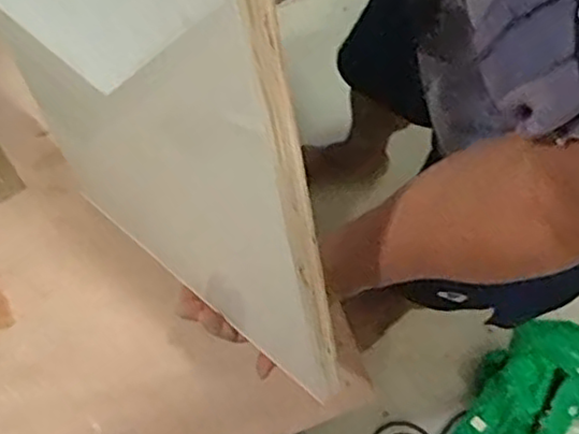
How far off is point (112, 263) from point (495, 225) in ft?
1.535

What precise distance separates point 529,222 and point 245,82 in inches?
18.43

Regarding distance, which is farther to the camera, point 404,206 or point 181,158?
point 181,158

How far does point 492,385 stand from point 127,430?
731mm

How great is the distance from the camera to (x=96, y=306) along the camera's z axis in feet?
2.401

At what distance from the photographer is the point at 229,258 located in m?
0.777

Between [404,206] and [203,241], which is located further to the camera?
[203,241]

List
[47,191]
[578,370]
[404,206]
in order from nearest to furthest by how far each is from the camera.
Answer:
[404,206] → [47,191] → [578,370]

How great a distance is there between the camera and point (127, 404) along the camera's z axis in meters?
0.683

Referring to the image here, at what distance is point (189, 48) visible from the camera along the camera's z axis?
31.18 inches

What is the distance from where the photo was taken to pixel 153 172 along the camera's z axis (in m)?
0.784

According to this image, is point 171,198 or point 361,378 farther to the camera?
point 171,198

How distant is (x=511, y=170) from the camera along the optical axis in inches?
15.76

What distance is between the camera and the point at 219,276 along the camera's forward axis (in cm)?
76.7

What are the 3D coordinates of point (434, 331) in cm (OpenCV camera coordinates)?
(25.2, 20.0, 122.7)

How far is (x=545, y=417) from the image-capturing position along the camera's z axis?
1152mm

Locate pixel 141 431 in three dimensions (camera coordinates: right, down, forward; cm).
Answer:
(-14.8, 21.4, 67.3)

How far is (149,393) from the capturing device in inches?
27.02

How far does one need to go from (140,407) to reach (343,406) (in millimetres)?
204

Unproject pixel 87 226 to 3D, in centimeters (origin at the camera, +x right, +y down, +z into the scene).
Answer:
(-22.6, 1.0, 76.6)

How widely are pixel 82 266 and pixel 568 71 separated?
58.3 centimetres

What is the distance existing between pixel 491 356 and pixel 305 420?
619 mm

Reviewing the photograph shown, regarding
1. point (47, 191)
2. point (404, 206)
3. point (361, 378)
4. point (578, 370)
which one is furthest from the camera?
point (578, 370)
